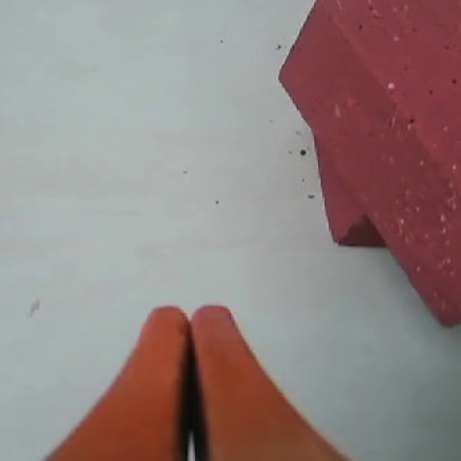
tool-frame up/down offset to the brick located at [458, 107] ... 19 mm up
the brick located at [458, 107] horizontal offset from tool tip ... 89 mm right
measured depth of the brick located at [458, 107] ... 217 mm
